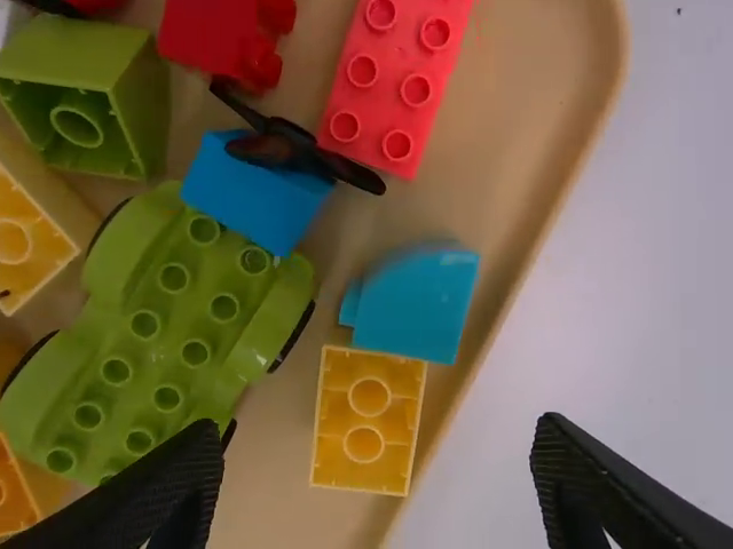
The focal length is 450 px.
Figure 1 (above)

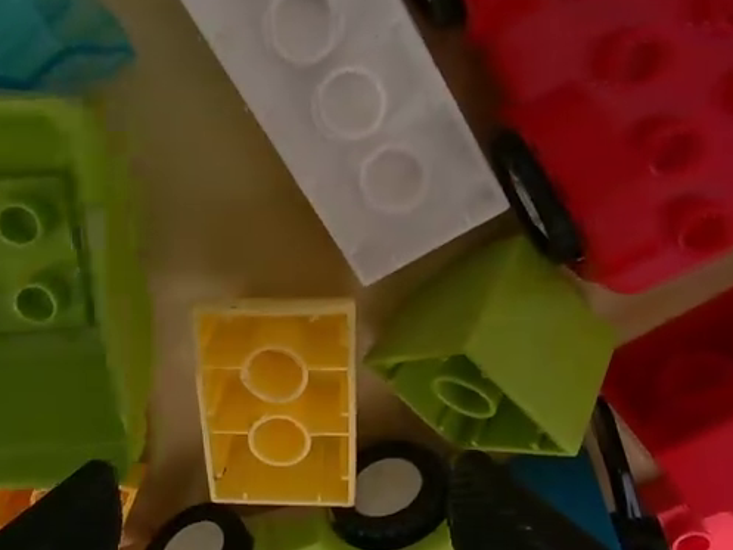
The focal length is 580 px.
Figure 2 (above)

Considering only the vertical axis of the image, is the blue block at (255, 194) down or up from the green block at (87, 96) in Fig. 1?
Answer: down
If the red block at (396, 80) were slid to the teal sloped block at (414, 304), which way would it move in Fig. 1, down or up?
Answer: down
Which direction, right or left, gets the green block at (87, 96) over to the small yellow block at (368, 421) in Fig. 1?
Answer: right
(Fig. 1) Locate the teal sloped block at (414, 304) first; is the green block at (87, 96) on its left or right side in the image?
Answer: left
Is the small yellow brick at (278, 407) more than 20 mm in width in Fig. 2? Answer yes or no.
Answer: Yes
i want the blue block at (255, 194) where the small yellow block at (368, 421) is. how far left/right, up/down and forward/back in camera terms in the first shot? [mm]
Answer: right by 28, down by 67, forward by 26
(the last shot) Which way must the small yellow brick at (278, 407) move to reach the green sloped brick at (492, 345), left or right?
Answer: right
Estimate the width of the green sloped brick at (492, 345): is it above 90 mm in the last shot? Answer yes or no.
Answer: No
